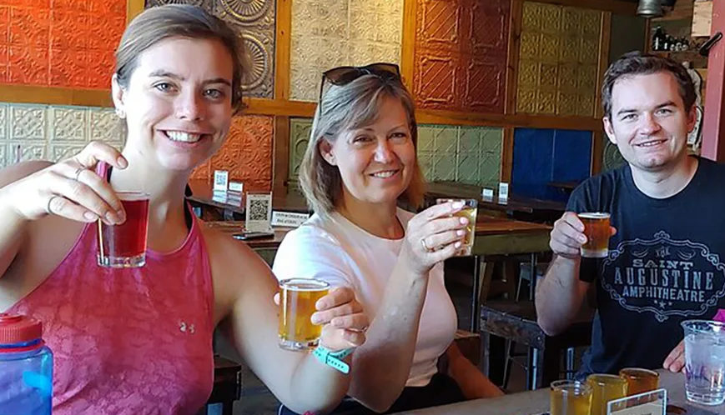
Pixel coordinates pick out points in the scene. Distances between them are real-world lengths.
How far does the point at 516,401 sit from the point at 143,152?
3.00 ft

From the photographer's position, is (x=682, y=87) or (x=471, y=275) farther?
(x=471, y=275)

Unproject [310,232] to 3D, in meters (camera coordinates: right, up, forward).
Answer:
(-0.13, -0.06, 2.21)

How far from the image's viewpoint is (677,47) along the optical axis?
8.95 metres

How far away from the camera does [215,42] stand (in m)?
1.74

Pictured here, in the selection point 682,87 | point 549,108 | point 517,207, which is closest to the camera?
point 682,87

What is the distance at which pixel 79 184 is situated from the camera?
130 cm

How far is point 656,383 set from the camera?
1.79 metres

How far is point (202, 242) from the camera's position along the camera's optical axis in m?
1.86

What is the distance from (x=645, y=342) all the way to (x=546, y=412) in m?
0.96

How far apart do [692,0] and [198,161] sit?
26.7ft

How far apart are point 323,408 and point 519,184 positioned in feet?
24.0

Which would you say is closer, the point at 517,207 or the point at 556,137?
the point at 517,207

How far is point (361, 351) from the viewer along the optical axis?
1995 millimetres

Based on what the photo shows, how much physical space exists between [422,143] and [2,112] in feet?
12.2

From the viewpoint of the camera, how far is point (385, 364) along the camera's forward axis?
1977 millimetres

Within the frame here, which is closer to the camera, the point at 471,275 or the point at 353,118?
the point at 353,118

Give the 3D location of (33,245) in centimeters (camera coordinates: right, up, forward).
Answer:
(-59, -7, 158)

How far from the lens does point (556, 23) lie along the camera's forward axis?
8912mm

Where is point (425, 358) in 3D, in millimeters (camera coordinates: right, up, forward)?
(160, -387, 2265)

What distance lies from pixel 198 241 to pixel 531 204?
16.0 ft

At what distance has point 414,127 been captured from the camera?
7.73 feet

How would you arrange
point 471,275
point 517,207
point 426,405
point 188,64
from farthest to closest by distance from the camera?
point 471,275, point 517,207, point 426,405, point 188,64
